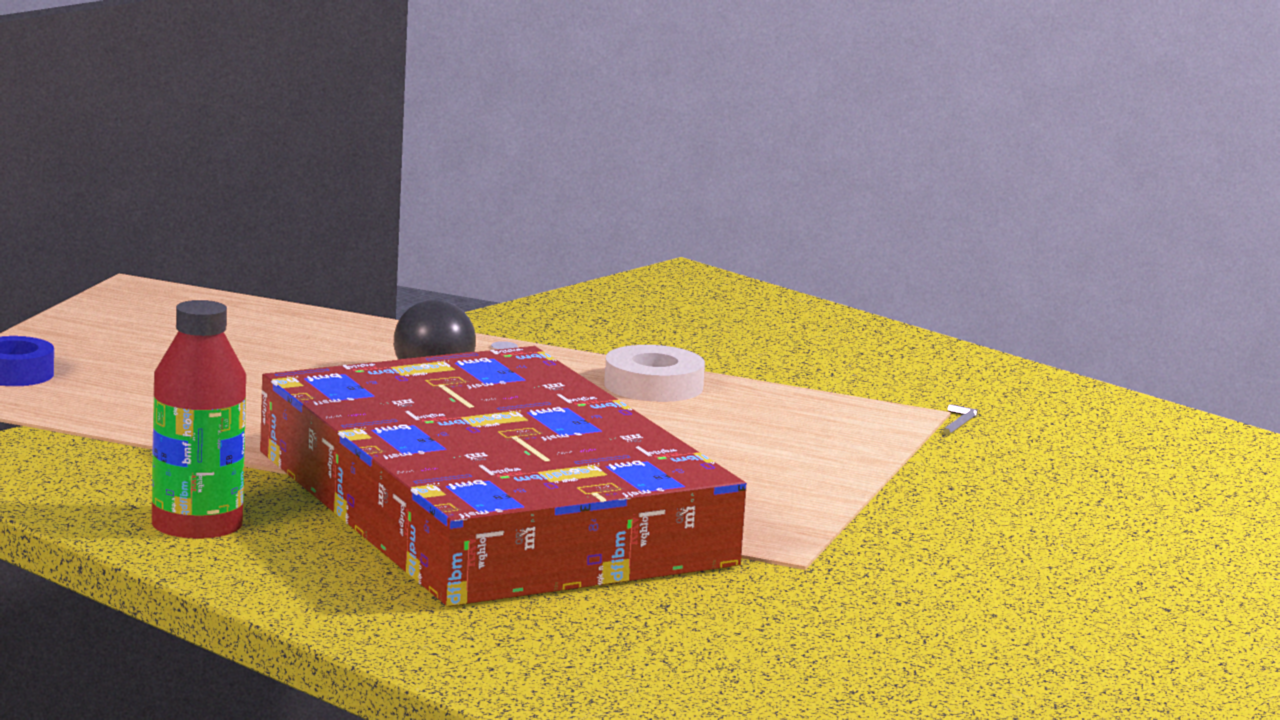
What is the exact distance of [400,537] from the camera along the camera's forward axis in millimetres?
2001

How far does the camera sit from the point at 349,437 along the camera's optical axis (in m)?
2.061

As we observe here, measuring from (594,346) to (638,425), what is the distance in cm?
34.2

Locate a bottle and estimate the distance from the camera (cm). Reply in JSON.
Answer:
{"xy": [199, 428], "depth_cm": 201.8}

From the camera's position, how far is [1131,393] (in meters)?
2.420

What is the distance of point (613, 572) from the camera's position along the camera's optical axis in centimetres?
200.1

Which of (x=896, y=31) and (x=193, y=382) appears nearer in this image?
(x=193, y=382)

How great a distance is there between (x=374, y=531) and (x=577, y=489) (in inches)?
5.11

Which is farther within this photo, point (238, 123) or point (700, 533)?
point (238, 123)

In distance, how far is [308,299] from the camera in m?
2.852

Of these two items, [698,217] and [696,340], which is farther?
[698,217]

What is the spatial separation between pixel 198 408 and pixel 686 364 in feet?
1.469

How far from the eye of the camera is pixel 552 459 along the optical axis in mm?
2045

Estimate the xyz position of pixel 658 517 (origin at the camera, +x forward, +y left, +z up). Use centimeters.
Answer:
(200.5, -1.1, -9.2)

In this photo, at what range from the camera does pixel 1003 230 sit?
4.579m

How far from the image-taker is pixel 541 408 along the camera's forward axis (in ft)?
7.005

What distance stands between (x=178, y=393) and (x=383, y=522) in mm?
142

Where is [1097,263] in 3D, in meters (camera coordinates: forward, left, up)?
(4.544, -0.607, 0.128)
